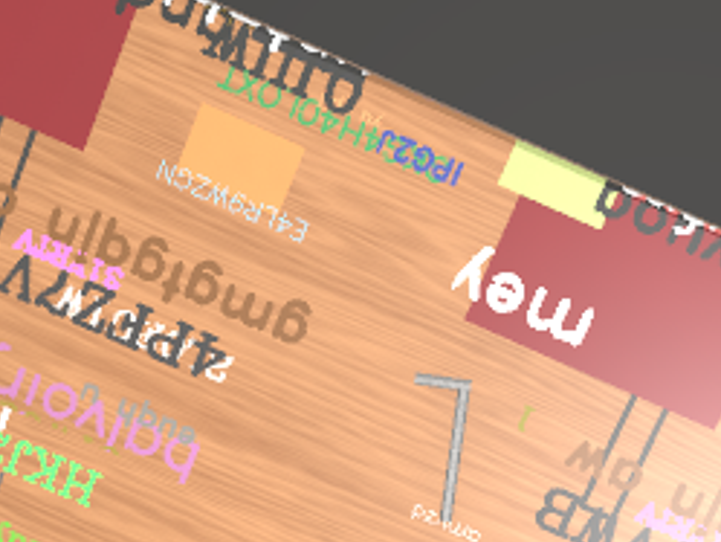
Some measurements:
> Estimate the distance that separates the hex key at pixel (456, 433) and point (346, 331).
4.7 cm
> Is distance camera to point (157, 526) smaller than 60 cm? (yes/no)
yes
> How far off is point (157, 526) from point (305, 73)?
15.2 cm
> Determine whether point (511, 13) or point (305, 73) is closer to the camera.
point (305, 73)
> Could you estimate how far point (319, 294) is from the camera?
39.7 cm
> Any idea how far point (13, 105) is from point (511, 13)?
68.3 cm
